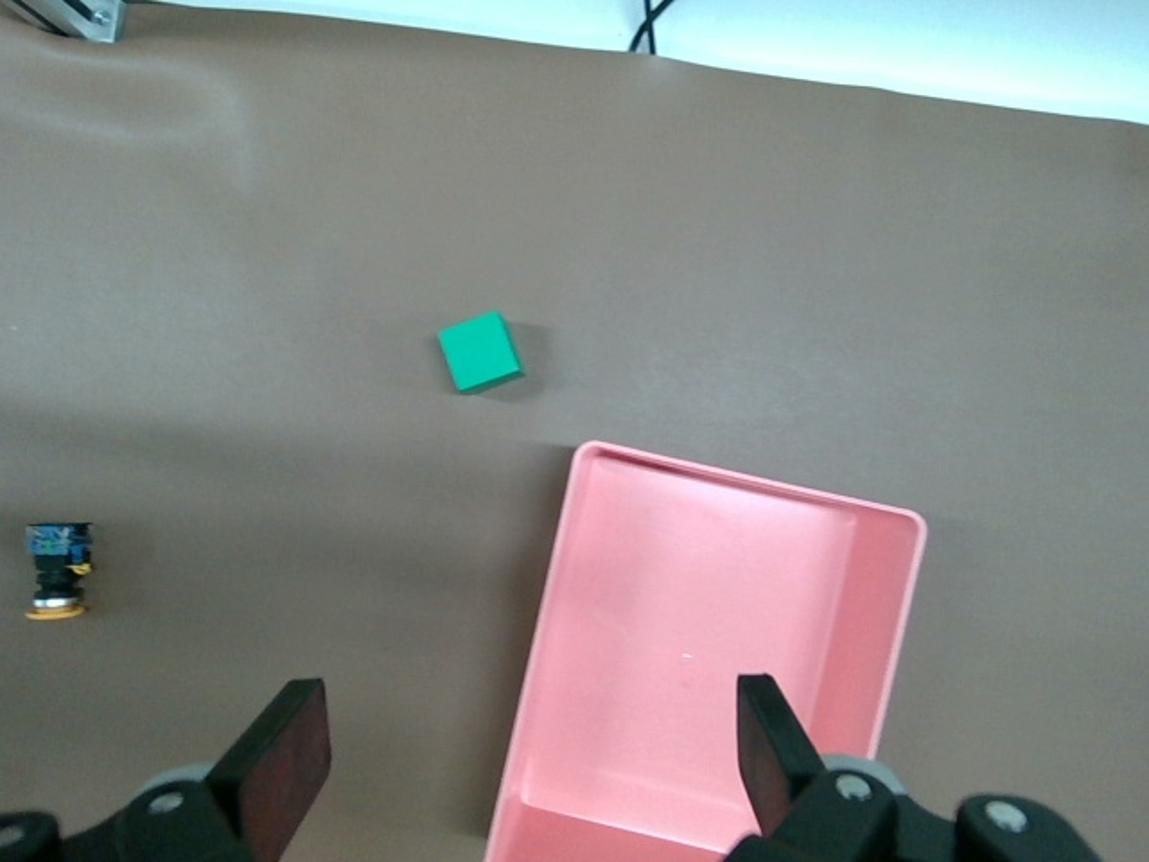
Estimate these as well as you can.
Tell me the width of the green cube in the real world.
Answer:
5.2 cm
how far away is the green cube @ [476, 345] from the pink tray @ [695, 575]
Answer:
25.4 cm
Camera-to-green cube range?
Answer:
52.5 cm
